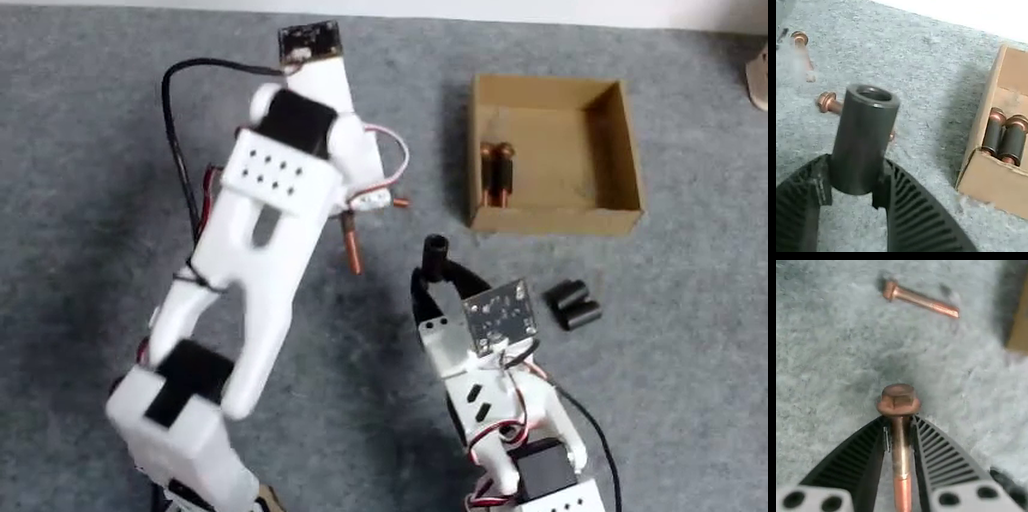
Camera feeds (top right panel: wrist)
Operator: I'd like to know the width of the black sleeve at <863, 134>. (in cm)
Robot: 1.8 centimetres.
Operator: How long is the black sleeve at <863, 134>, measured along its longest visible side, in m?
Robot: 0.040 metres.
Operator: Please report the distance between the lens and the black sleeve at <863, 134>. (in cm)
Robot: 10.4 centimetres.
